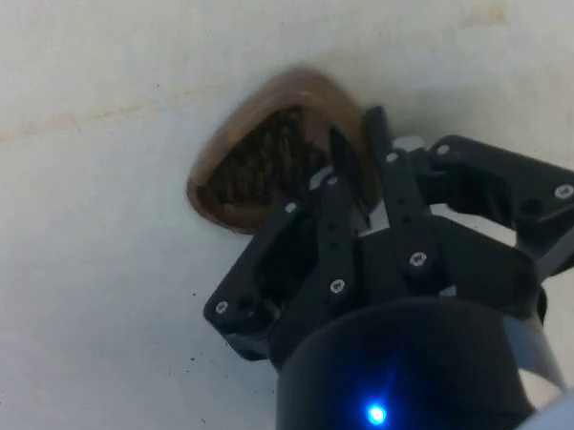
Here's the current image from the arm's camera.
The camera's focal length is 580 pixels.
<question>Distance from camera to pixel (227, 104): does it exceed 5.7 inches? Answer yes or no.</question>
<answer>Yes.</answer>
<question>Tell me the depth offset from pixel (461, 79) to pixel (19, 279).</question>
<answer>4.7 inches.</answer>
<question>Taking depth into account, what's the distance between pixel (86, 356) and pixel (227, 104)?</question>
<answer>9.0 inches.</answer>
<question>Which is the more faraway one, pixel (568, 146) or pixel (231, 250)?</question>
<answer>Pixel (231, 250).</answer>
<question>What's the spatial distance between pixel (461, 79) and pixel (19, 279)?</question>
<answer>11.2 inches.</answer>
